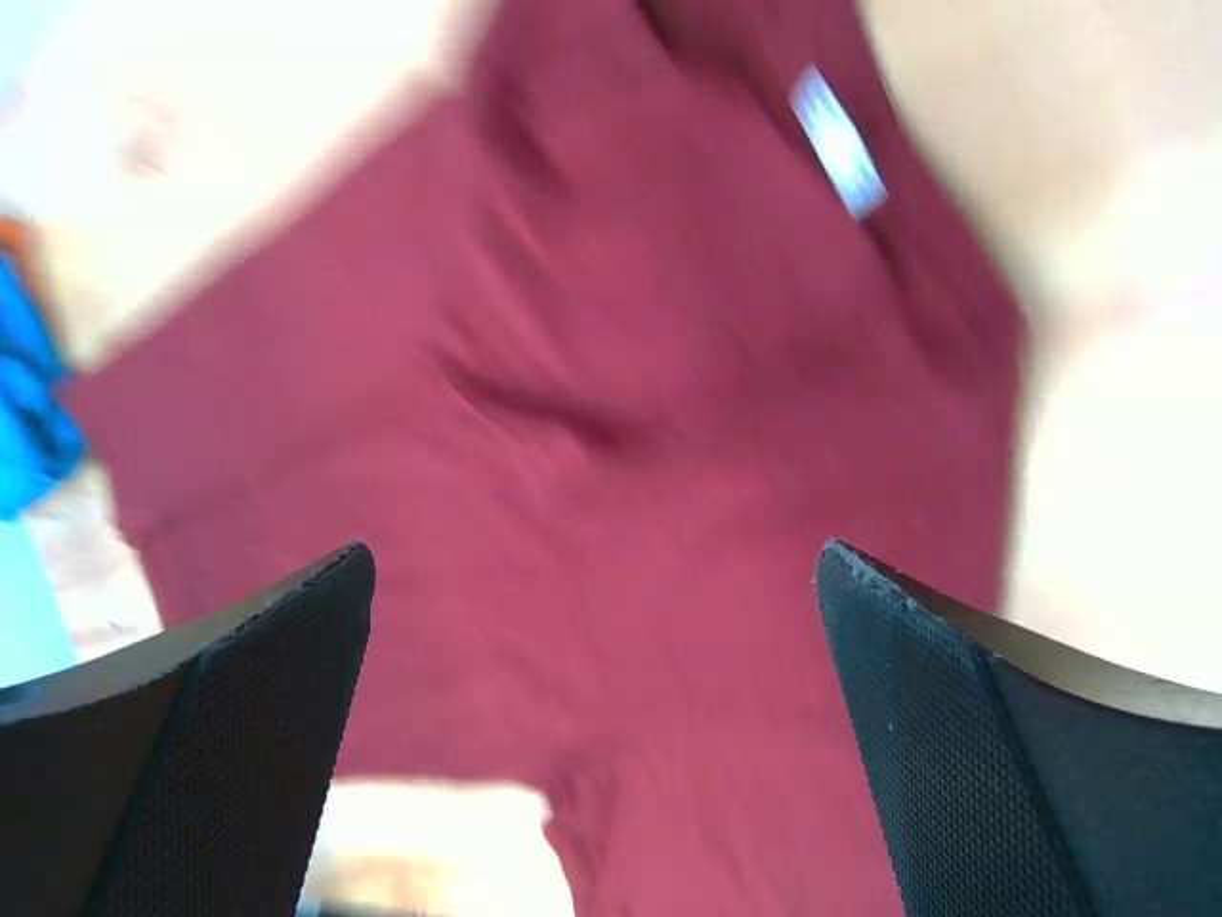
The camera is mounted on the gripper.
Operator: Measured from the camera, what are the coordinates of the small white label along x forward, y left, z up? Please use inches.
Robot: 9.9, -3.1, 4.3
